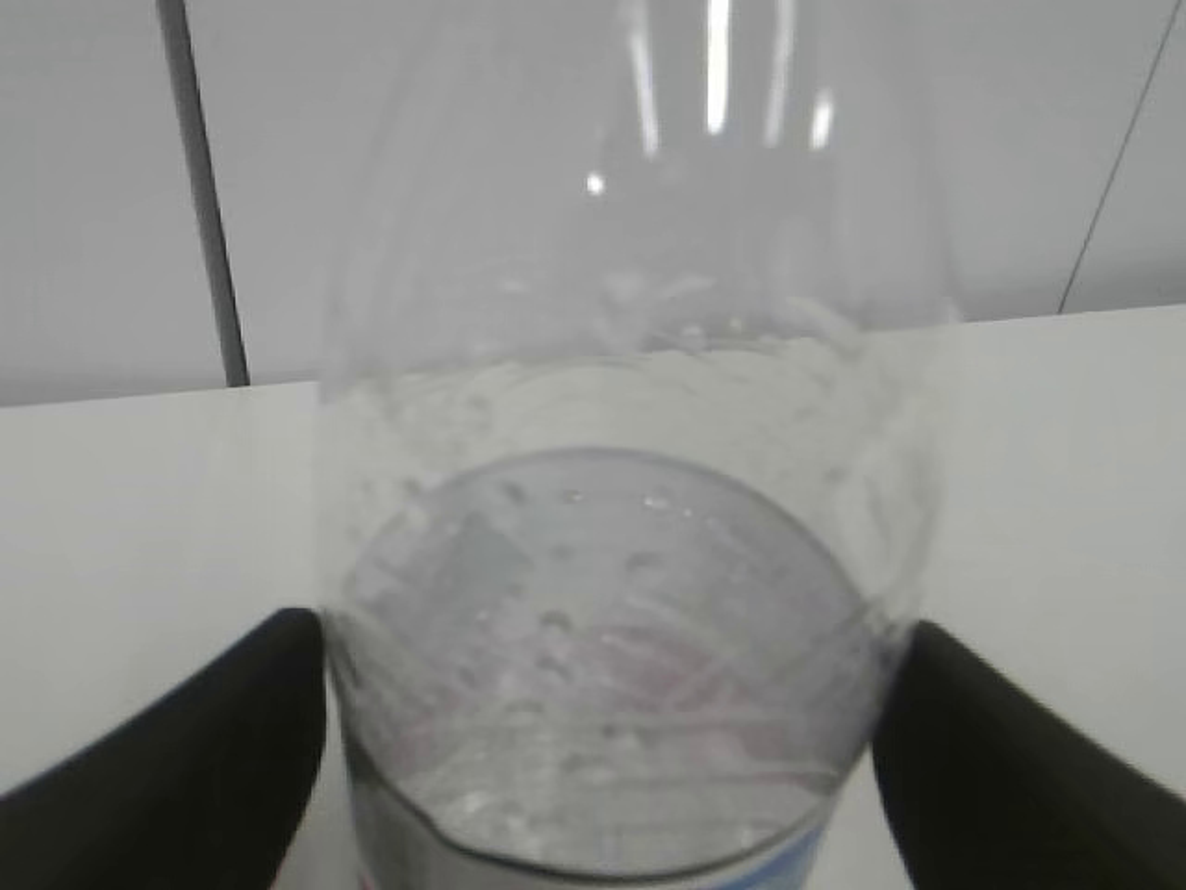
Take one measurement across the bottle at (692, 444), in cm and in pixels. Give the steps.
Real size ≈ 23.7 cm
Edges: (323, 444), (936, 444)
Size in pixels = 936 - 323 = 613 px
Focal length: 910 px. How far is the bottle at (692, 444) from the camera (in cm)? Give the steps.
Distance = focal length × real size / size in pixels = 910 × 23.7 / 613 = 35.2 cm
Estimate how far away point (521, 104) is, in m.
0.33
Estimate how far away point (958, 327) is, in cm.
45.3
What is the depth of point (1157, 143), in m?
0.42
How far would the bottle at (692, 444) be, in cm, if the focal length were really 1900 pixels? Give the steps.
Distance = focal length × real size / size in pixels = 1900 × 23.7 / 613 = 73.5 cm
